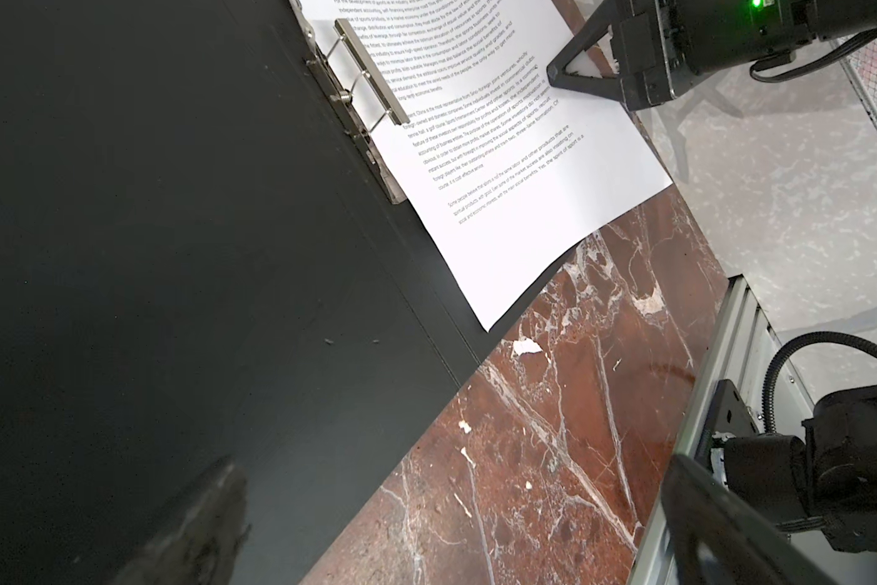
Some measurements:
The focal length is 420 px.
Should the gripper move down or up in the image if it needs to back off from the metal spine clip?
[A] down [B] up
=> [A]
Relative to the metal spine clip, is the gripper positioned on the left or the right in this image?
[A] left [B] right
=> [B]
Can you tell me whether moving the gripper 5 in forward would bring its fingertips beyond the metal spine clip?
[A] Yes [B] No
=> [B]
